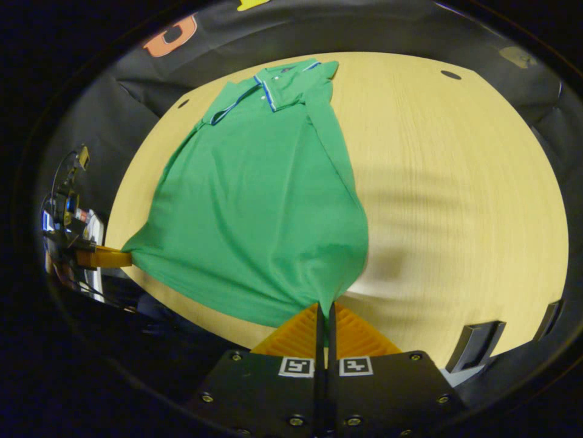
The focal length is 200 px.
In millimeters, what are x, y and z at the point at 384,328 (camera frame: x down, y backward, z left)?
(115, -138, -81)

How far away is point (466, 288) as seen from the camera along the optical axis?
0.119 meters

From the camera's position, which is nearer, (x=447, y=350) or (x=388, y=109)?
(x=447, y=350)

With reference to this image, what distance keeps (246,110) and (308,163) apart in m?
0.218

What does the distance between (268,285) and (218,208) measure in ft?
0.420

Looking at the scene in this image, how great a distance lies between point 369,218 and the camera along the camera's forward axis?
17.8 centimetres

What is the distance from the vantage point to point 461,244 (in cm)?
13.4

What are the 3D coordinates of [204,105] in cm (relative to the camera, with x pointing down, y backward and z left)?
(-34.8, -41.3, 25.7)

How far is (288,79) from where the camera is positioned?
32.2cm

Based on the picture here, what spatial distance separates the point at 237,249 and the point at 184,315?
0.161 meters

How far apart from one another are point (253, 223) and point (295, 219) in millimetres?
51

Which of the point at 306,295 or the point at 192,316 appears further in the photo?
the point at 192,316

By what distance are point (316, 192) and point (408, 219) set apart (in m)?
0.100

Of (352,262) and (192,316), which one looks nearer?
(352,262)

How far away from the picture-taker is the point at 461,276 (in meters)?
0.125

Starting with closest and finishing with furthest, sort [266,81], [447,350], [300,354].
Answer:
[300,354], [447,350], [266,81]

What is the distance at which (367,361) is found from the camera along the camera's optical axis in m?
0.058

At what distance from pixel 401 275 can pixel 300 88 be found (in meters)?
0.369

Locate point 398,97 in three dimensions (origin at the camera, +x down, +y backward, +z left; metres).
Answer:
(-0.226, -0.220, -0.158)

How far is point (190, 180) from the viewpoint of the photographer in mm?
289

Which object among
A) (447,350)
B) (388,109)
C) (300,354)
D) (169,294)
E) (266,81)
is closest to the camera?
(300,354)

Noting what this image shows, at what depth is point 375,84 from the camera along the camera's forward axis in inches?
9.72

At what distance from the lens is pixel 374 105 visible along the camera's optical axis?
226 millimetres
